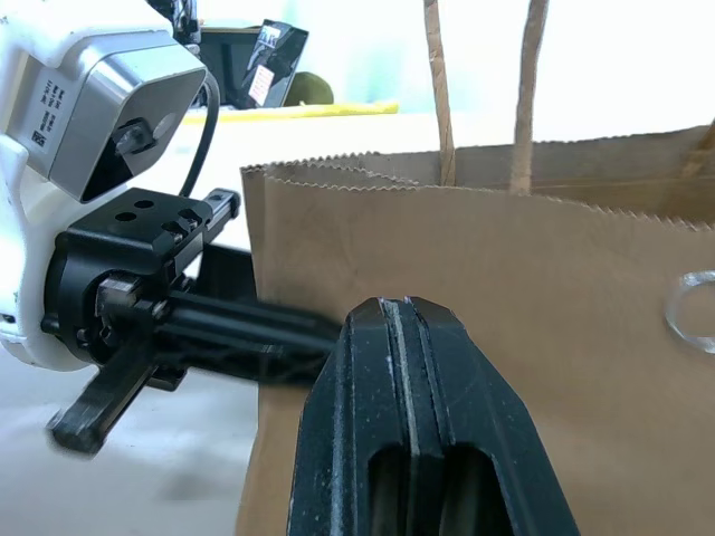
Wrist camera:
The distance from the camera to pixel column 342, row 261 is 13 cm.
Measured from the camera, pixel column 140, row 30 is 12 cm away.
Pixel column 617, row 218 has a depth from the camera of 11 cm.
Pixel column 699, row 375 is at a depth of 11 cm.
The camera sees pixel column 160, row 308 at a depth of 13 cm.
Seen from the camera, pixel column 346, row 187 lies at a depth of 12 cm.
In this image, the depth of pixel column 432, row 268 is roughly 12 cm.
